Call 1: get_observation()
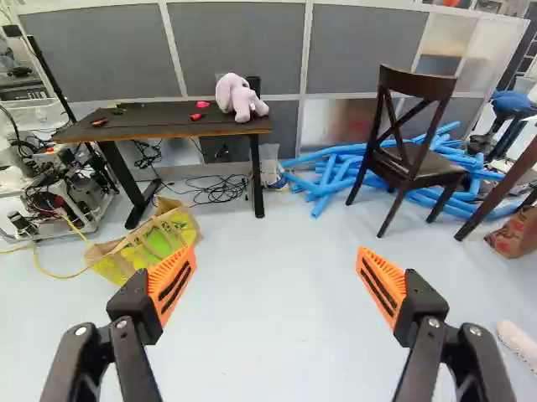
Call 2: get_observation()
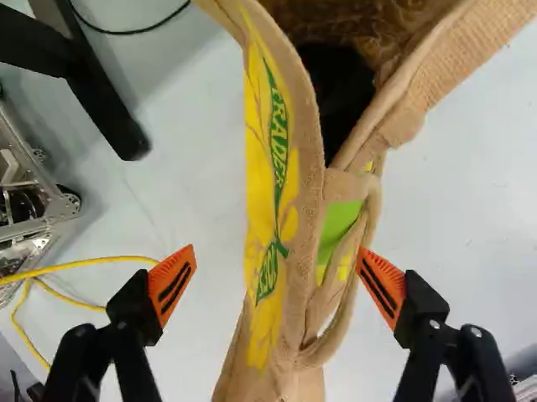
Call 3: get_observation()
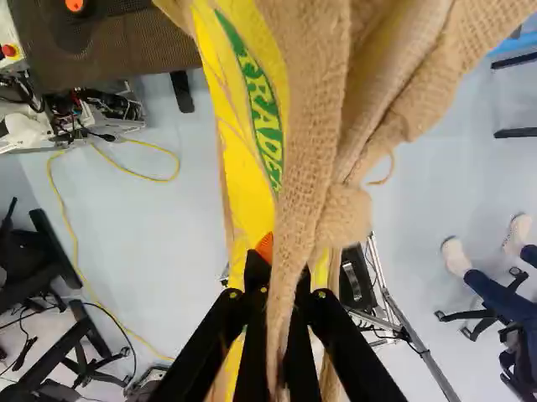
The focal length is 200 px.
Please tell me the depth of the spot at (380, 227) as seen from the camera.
Approx. 1.24 m
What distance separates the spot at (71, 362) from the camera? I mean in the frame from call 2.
Approx. 0.09 m
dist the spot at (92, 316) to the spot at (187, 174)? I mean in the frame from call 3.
Approx. 1.38 m
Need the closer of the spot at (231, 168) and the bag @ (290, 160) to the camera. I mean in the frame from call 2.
The bag @ (290, 160)
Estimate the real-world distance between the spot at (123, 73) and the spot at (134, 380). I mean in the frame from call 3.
Approx. 2.38 m
